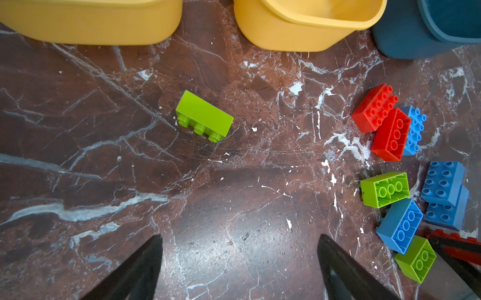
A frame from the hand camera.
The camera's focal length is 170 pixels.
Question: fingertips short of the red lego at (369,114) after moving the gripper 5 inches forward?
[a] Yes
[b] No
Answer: [a] Yes

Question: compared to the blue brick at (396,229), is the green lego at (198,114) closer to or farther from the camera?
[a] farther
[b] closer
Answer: [b] closer

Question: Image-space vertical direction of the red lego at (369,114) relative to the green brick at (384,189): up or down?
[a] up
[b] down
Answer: [a] up

